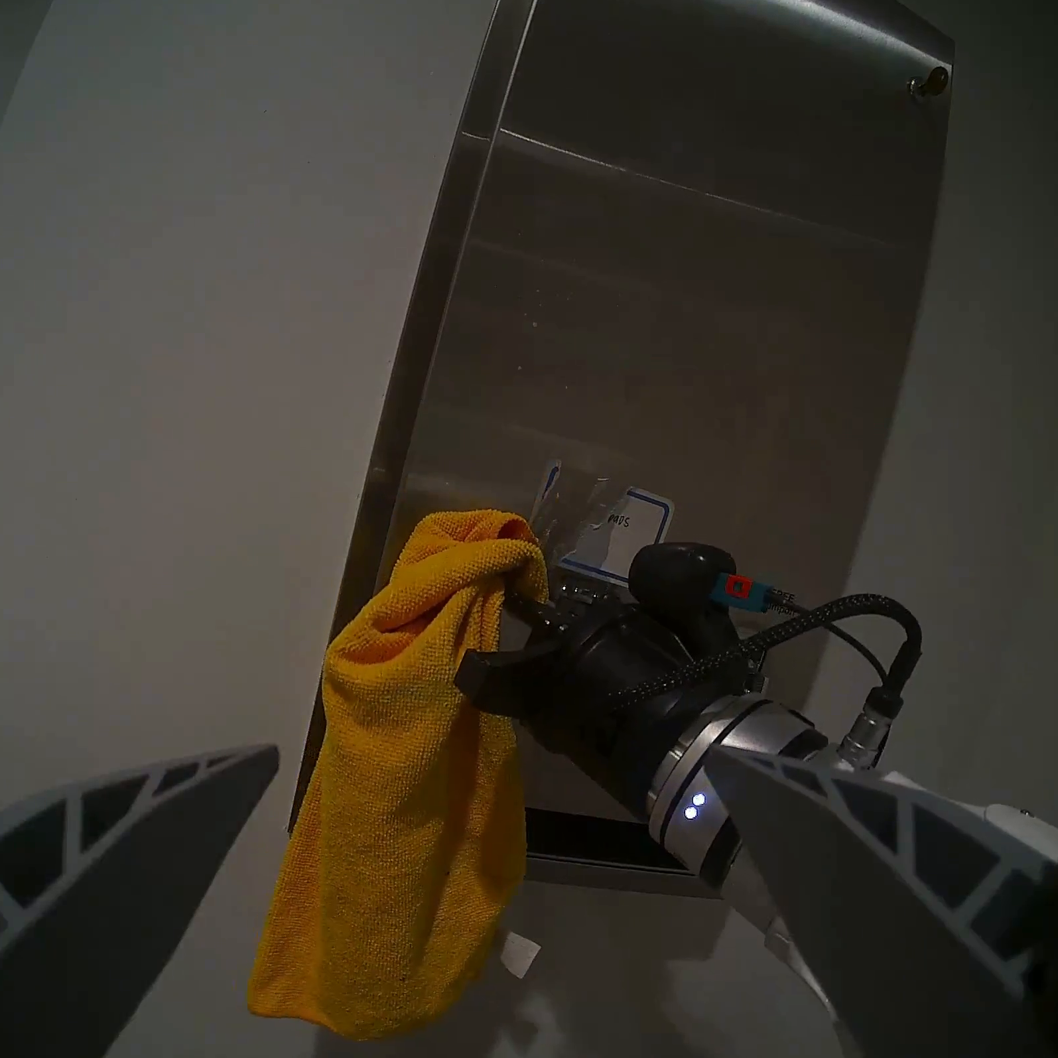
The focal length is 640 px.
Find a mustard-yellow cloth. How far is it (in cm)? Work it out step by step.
Location: (406, 858)
Endpoints: (359, 1038), (484, 511)
Span in pixels = sqrt((484 - 359)**2 + (1038 - 511)**2) = 542 px
True span ~ 26.5 cm
Distance from the camera = focal length * true span / span in pixels = 640 * 26.5 / 542 = 31.3 cm
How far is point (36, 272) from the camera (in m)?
0.347
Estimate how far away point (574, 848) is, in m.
0.424
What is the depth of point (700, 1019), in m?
0.523
